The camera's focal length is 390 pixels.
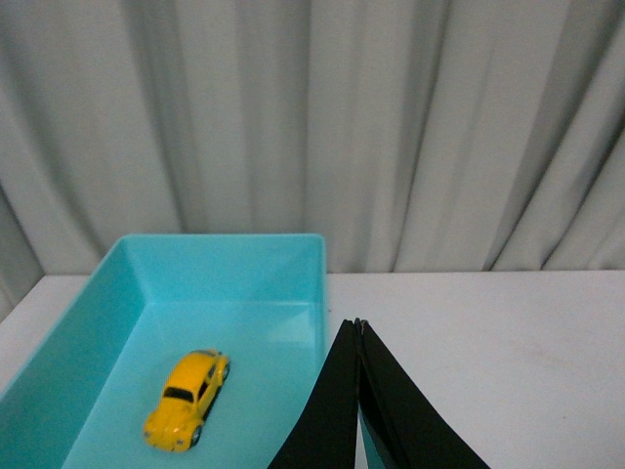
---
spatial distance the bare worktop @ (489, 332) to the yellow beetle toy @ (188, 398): 35.3 cm
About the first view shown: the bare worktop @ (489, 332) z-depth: 47.6 cm
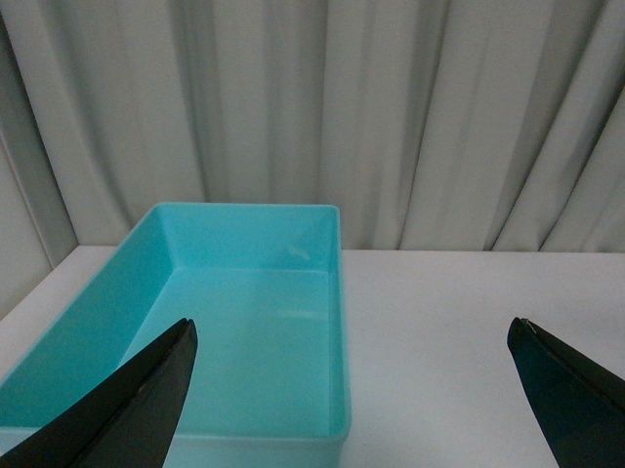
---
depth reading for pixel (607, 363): 42.2 cm
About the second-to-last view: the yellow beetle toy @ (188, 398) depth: 34.8 cm
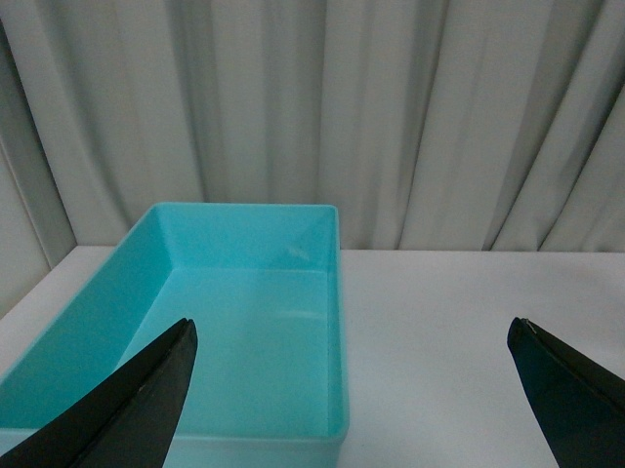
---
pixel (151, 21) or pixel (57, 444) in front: Pixel (57, 444)
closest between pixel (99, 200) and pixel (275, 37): Pixel (275, 37)
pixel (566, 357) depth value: 8.3 cm
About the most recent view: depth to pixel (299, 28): 43.7 cm
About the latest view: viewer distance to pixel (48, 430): 6.3 cm
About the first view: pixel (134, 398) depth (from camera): 38.7 cm
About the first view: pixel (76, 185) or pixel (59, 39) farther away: Pixel (76, 185)
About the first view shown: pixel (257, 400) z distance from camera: 38.5 cm
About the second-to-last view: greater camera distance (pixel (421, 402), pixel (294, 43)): Pixel (294, 43)
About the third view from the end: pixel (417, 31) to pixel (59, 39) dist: 34.8 cm
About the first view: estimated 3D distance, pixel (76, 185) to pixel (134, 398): 26.6 cm
